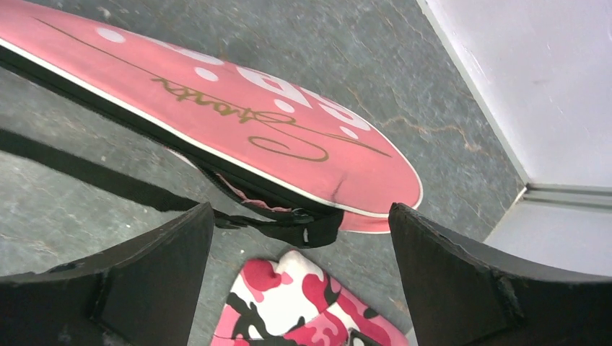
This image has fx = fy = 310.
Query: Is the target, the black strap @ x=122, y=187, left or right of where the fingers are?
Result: Left
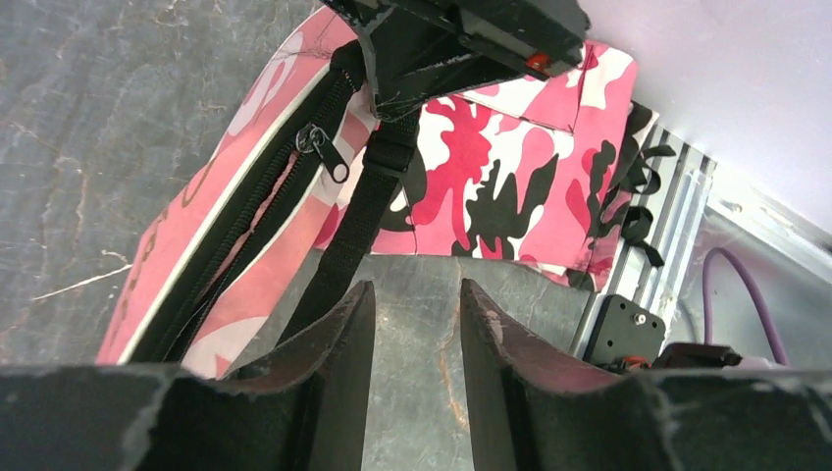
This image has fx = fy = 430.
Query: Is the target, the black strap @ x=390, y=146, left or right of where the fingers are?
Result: Left
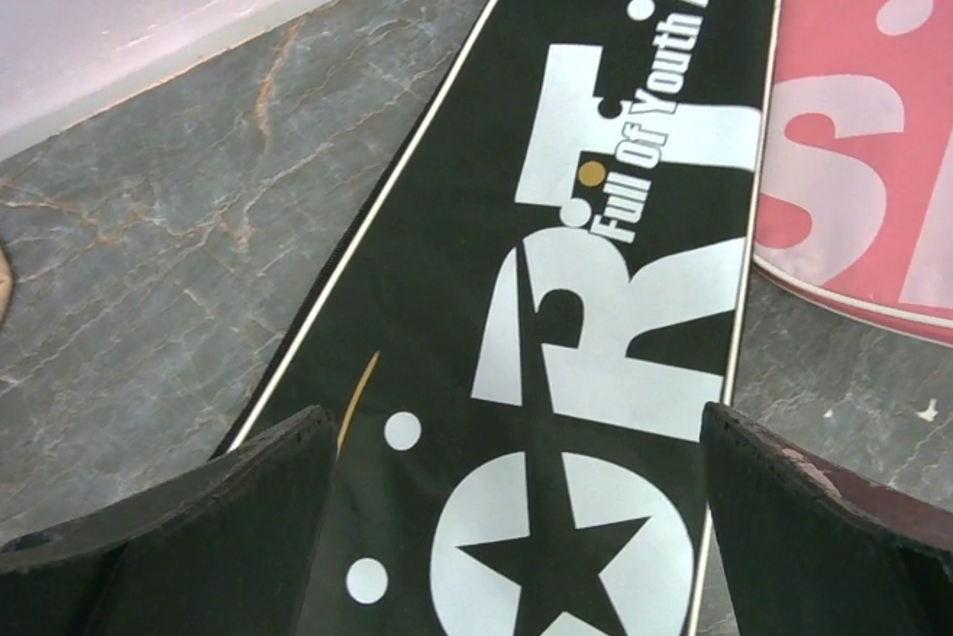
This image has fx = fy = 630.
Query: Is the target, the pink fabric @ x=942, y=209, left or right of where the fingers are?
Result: Right
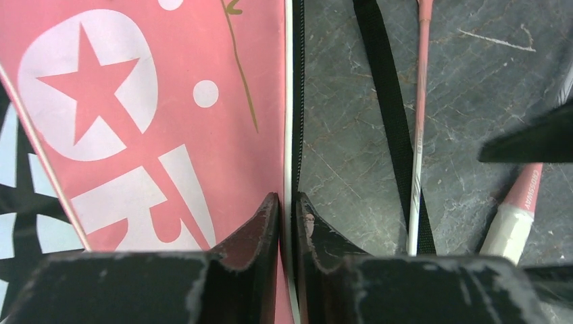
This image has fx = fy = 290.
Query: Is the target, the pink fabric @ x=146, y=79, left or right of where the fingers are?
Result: Left
